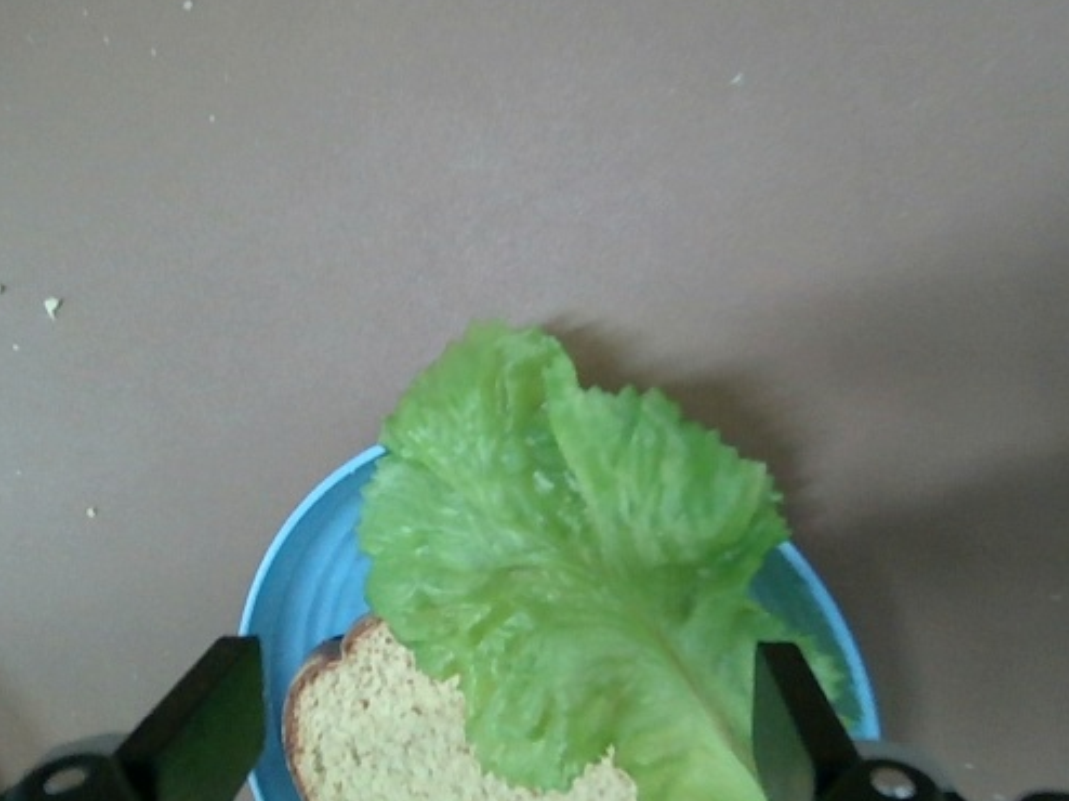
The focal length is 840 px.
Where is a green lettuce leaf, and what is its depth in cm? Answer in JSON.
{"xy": [563, 537], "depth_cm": 21.6}
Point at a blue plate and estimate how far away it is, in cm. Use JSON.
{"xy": [304, 602], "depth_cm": 26.4}
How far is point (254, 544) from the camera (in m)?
0.288
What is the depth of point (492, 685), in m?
0.225
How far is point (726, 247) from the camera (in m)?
0.239
